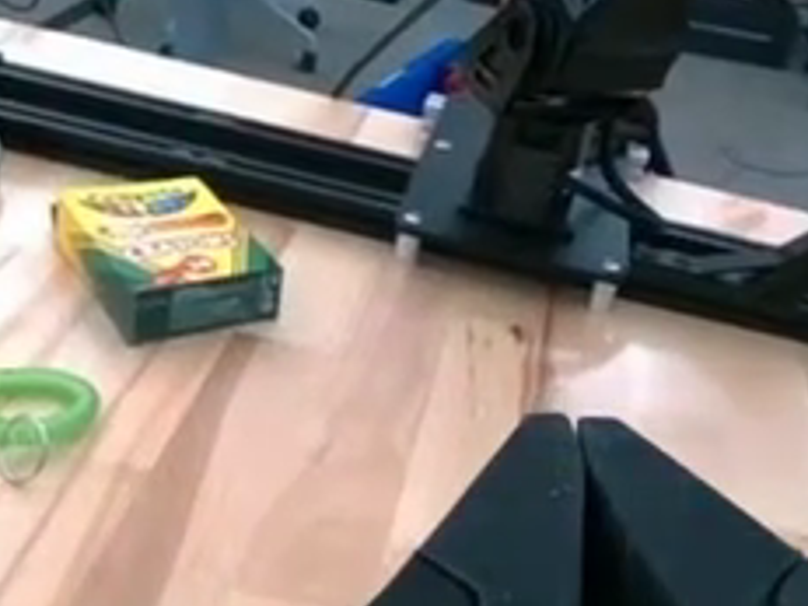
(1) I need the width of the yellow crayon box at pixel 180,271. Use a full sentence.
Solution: The span of the yellow crayon box at pixel 180,271 from edge to edge is 8.0 centimetres.
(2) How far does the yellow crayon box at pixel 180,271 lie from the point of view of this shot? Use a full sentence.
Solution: Seen from the camera, the yellow crayon box at pixel 180,271 lies at a depth of 49.8 centimetres.
